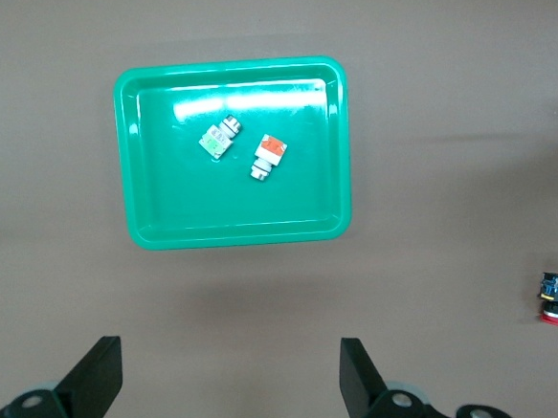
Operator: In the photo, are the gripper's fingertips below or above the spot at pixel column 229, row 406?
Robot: Above.
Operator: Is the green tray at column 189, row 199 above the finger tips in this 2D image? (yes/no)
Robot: Yes.
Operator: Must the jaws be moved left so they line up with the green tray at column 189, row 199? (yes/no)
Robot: Yes
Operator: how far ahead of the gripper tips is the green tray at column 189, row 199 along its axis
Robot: 413 mm forward.
